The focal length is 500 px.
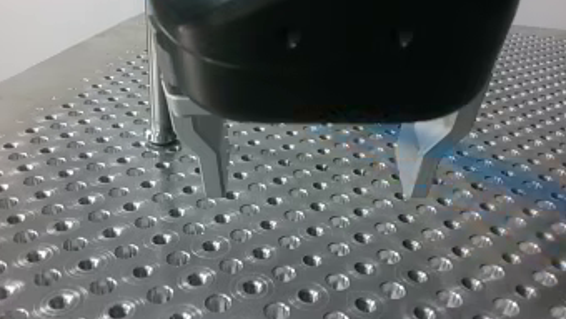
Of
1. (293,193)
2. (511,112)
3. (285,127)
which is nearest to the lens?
(293,193)

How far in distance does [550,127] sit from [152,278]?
0.950ft

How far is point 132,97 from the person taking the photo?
1.115 ft

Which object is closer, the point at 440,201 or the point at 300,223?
the point at 300,223

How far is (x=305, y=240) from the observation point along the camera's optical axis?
20.7cm

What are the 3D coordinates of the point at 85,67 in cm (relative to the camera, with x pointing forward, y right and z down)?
(38.3, -14.9, -7.0)

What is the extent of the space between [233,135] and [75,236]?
0.119 meters

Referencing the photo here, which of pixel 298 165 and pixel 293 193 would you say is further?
pixel 298 165

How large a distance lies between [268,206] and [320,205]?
0.081 feet

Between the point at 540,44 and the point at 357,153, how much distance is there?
0.412m

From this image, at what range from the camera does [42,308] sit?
0.163m

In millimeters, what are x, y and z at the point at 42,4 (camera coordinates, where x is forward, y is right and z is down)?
(1220, -580, -375)

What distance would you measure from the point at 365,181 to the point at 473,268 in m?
0.073

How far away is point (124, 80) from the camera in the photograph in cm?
36.4

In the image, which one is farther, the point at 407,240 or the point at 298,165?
the point at 298,165

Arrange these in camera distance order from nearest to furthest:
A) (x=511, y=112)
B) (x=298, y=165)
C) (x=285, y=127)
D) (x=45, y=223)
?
1. (x=45, y=223)
2. (x=298, y=165)
3. (x=285, y=127)
4. (x=511, y=112)

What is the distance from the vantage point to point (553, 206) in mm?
250

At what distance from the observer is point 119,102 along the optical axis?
326 millimetres

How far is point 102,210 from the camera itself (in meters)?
0.215

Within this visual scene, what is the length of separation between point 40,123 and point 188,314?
0.177 m

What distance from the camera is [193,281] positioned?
18.0 centimetres

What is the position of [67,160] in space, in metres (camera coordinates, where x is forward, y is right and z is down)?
(0.250, -0.107, 0.000)

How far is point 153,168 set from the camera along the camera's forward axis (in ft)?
0.823
